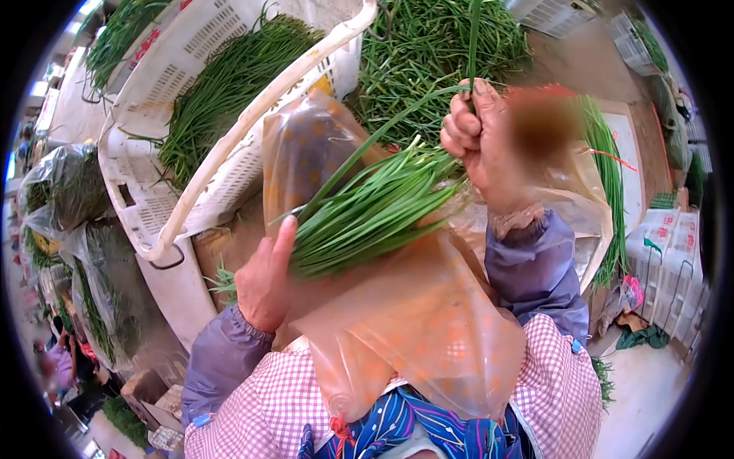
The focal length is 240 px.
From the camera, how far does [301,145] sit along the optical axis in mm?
235

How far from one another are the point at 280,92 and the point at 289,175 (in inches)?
6.23

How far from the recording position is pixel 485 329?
154mm

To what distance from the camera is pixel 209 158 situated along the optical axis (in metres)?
0.300

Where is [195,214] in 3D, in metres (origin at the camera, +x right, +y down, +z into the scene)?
(-0.354, -0.037, 0.411)

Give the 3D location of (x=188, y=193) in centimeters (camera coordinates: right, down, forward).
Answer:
(-28.4, -6.3, 30.7)

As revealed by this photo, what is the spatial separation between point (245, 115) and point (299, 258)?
0.761ft

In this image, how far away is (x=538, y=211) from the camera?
7.01 inches

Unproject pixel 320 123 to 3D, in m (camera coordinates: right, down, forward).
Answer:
(-0.043, -0.117, 0.231)

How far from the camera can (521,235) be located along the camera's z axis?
8.24 inches

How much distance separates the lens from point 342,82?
1.576 feet

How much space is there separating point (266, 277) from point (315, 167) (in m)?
0.133

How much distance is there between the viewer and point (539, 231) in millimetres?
199

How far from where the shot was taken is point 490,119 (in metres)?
0.175

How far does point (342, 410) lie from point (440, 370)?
84 millimetres

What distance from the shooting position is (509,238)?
8.71 inches

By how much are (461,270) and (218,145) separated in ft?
1.209
